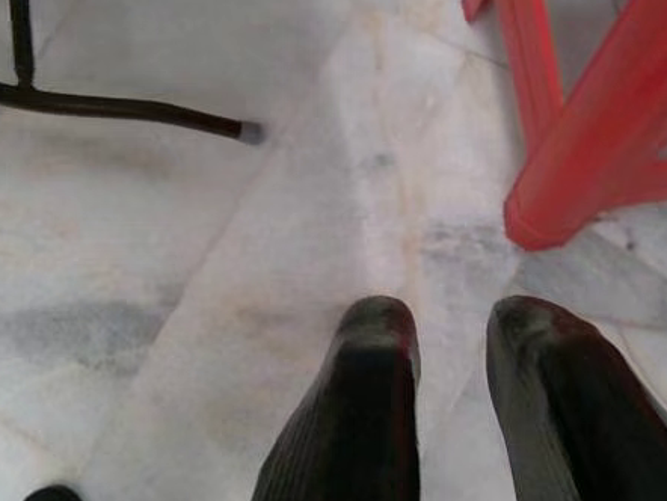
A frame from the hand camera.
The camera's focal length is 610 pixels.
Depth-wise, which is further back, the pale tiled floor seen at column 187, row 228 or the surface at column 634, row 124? the pale tiled floor seen at column 187, row 228
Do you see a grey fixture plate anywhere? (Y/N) N
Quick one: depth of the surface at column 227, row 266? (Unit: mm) 701 millimetres
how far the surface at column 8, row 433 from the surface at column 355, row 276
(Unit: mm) 414 millimetres
